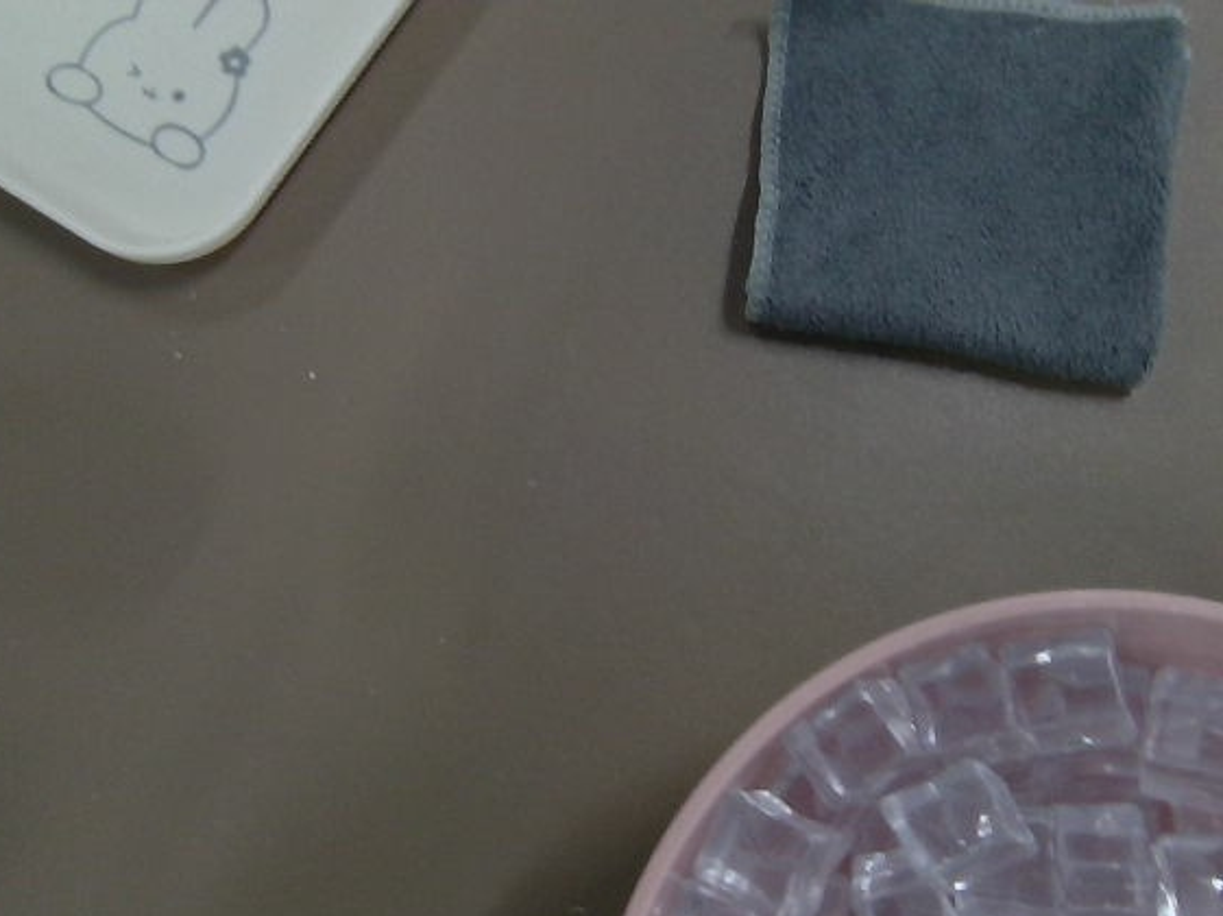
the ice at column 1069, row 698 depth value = 21.9cm
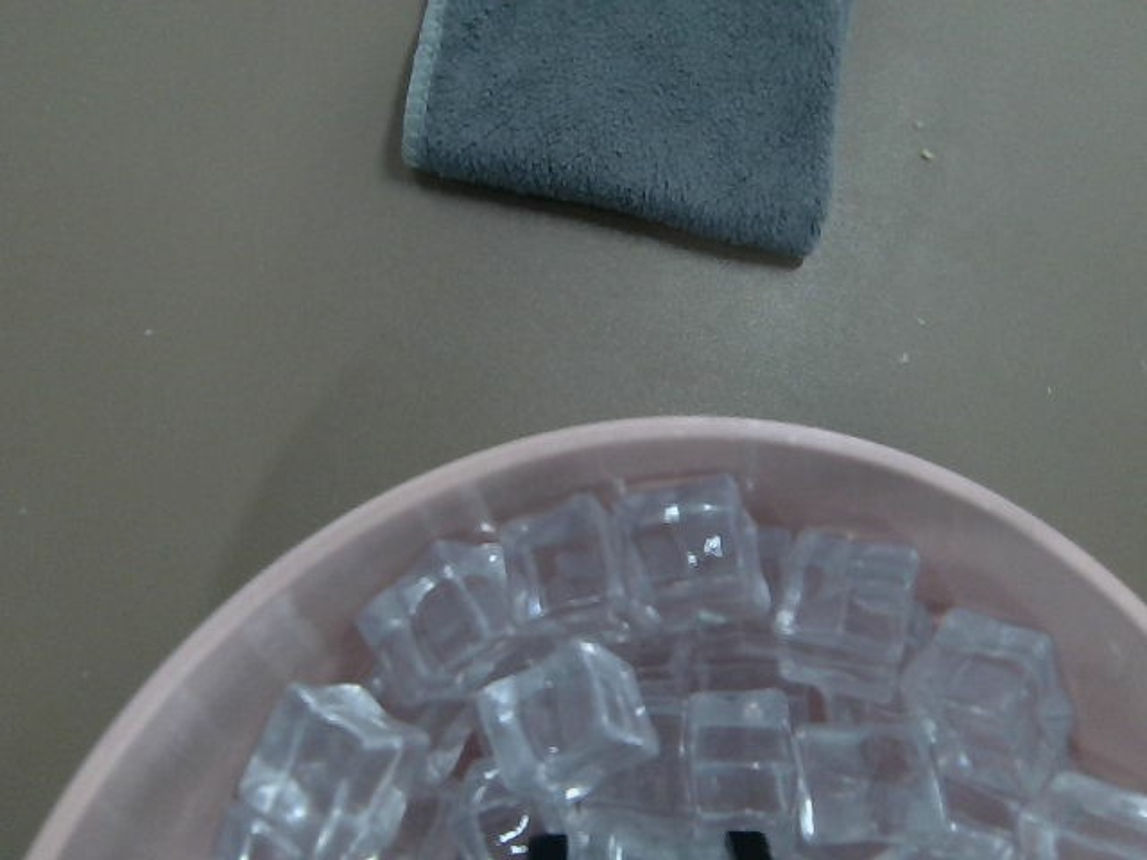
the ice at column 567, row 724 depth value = 15.0cm
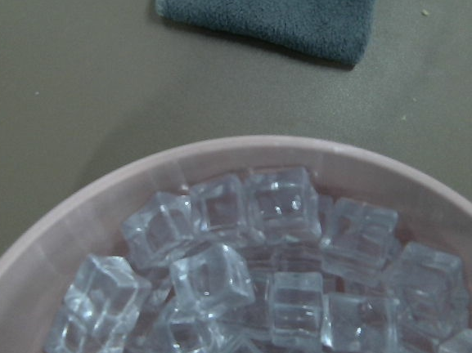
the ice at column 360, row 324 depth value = 14.1cm
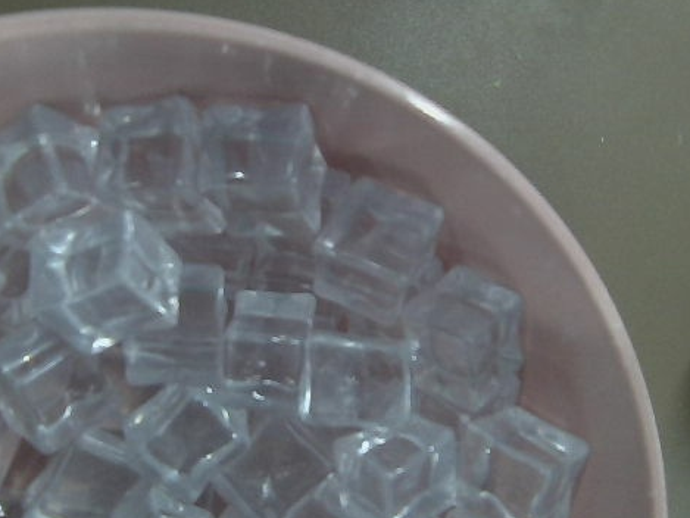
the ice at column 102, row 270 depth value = 14.3cm
